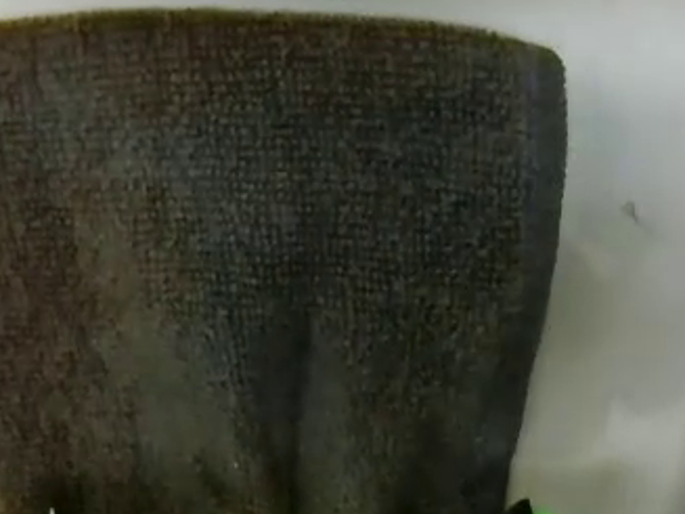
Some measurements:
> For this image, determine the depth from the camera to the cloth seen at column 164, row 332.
~12.9 centimeters
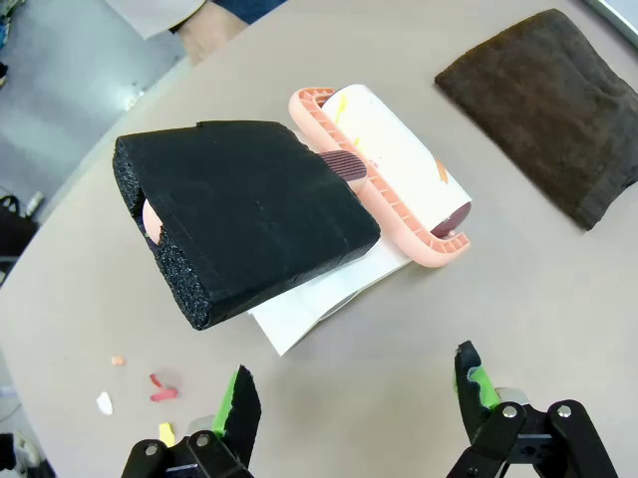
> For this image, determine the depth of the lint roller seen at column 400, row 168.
~19.1 centimeters
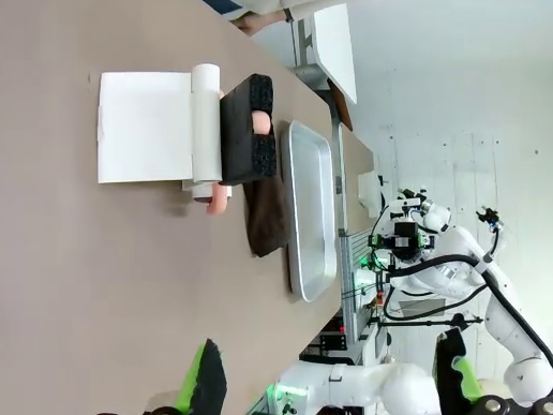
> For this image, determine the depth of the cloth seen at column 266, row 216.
~59.5 centimeters
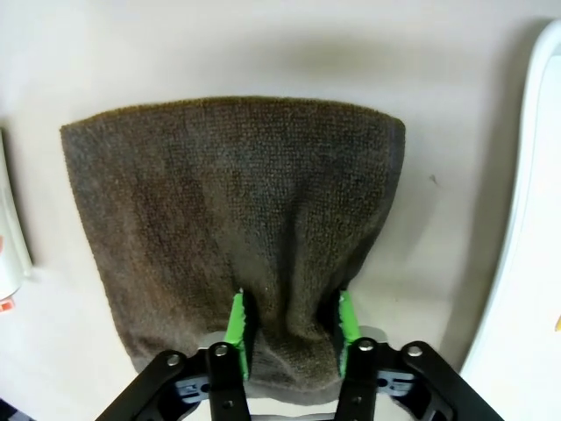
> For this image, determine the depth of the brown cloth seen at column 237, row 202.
~13.0 centimeters
